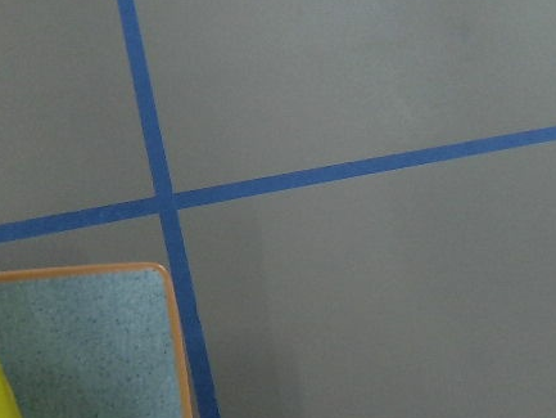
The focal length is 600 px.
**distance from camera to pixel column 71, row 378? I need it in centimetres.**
26.8 cm

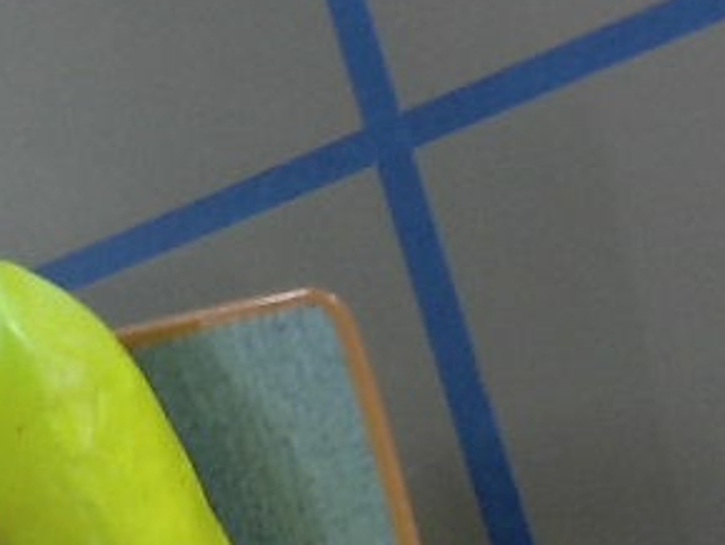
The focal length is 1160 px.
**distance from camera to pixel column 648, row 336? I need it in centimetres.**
27.4 cm

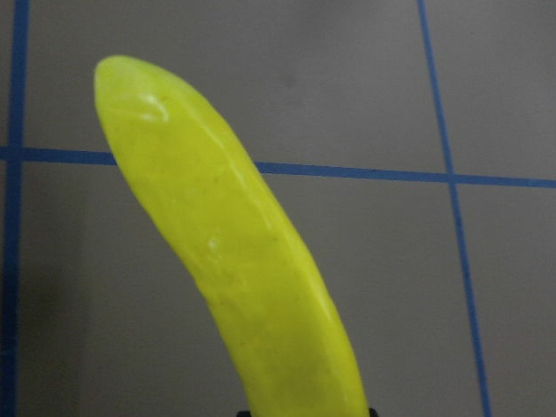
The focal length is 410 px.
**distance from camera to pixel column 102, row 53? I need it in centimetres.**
33.5 cm

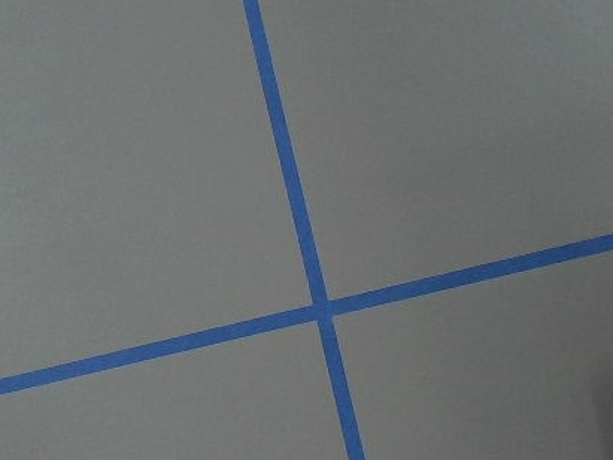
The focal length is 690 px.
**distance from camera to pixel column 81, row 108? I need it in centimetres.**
48.2 cm

